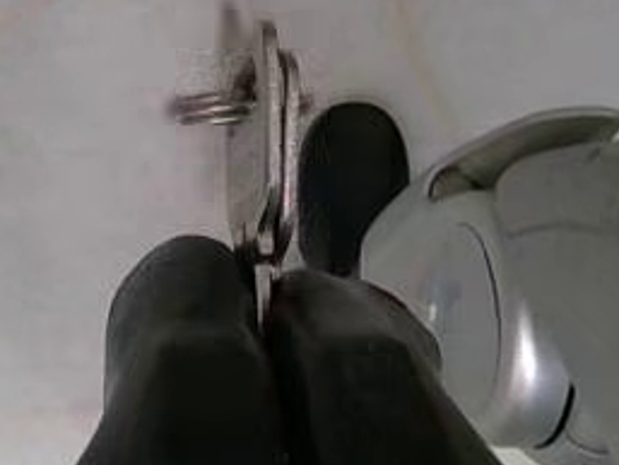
<question>Depth reading at point <492, 360>, in mm?</question>
<answer>280</answer>
<question>Depth reading at point <140, 44>, in mm?</question>
<answer>622</answer>
<question>Depth reading at point <268, 220>, in mm?</question>
<answer>101</answer>
<question>Depth reading at point <251, 287>, in mm?</question>
<answer>89</answer>
<question>Depth reading at point <499, 251>, in mm?</question>
<answer>271</answer>
<question>Depth reading at point <95, 244>, in mm?</question>
<answer>635</answer>
<question>Find the depth of point <121, 220>. Answer in mm.</question>
<answer>634</answer>
<question>Kindly provide the distance between point <121, 220> and point <140, 44>. Answer in mm.</question>
<answer>115</answer>
